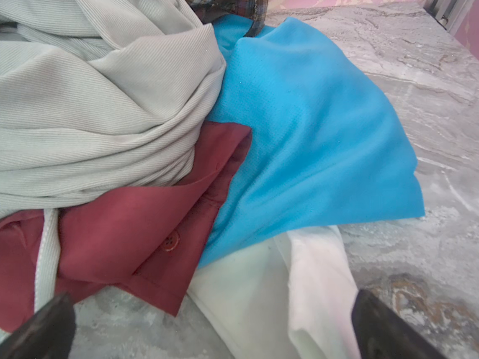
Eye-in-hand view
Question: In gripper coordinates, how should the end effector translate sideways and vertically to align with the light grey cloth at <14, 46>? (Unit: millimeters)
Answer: The alignment correction needed for the light grey cloth at <14, 46> in the end effector's frame is 102 millimeters left and 64 millimeters up.

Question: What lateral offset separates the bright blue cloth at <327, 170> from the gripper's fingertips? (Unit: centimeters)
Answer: 6.9 centimeters right to line up with the bright blue cloth at <327, 170>.

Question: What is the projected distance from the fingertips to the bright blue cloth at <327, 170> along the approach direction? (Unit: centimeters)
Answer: That'd be 7.7 centimeters.

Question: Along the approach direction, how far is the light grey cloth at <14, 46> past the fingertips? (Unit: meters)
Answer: Estimated 0.096 meters.

